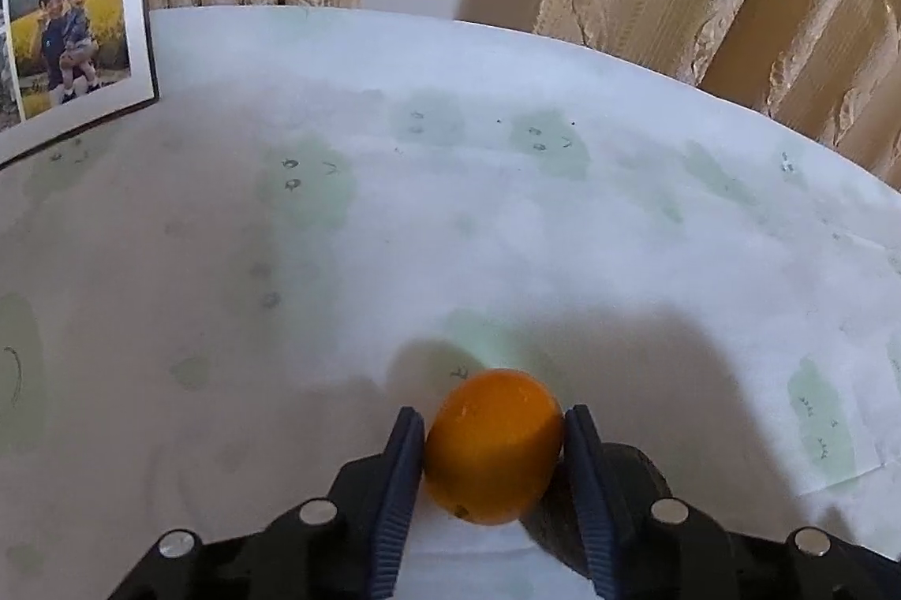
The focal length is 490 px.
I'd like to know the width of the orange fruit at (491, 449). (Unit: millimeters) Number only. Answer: 32
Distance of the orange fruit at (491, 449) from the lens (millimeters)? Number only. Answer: 110
